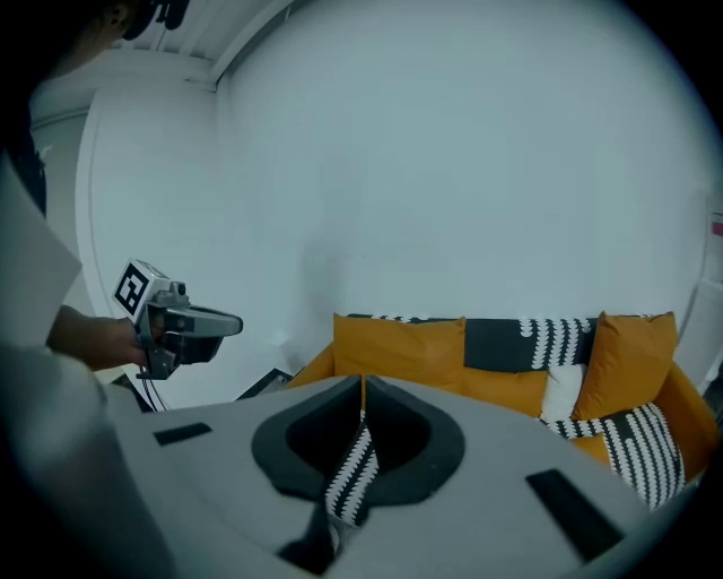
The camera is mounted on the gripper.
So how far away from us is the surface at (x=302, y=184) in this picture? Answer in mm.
Approximately 710 millimetres.
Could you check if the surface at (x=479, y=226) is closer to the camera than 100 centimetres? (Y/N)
Y.
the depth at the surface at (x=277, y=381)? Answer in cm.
Estimated at 128.9 centimetres.
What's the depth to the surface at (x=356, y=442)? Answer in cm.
47.0 centimetres, roughly.
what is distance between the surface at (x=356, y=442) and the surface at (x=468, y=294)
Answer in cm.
Roughly 65.9 centimetres.
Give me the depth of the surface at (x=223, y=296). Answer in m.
0.987 metres or so.
